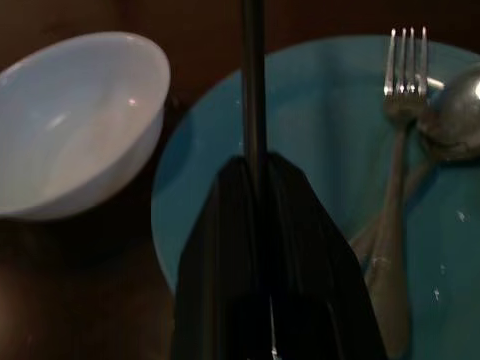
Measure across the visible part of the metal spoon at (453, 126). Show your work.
Actual span: about 3.6 cm
Endpoints: (436, 96), (472, 159)
Span in pixels = sqrt((472 - 436)^2 + (159 - 96)^2) = 73 px
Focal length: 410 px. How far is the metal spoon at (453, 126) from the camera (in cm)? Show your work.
Distance = focal length * actual span / span in pixels = 410 * 3.6 / 73 = 20.2 cm
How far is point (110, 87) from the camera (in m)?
0.263
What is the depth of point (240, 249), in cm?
7.2
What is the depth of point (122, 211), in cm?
21.7
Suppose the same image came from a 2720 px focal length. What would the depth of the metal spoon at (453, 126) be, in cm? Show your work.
Distance = focal length * actual span / span in pixels = 2720 * 3.6 / 73 = 134.1 cm
